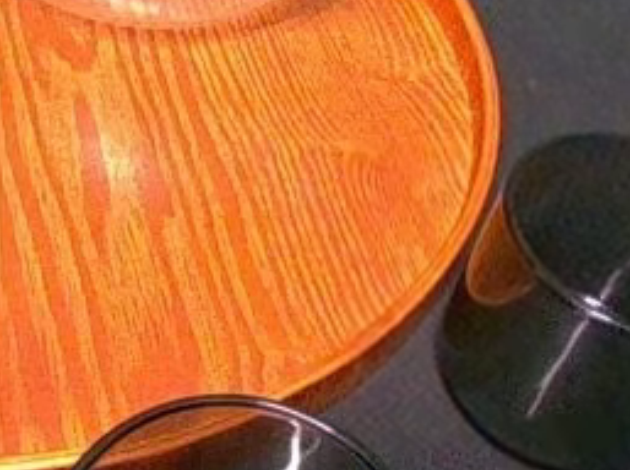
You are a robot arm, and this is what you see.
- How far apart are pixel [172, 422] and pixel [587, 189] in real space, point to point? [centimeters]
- Estimated: 13.4 centimetres.
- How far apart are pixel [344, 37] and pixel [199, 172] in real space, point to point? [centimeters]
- Estimated: 9.0 centimetres.
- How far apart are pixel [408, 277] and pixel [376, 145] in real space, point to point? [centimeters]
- Estimated: 5.5 centimetres.
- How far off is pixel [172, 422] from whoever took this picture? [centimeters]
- Depth: 18.0 centimetres.
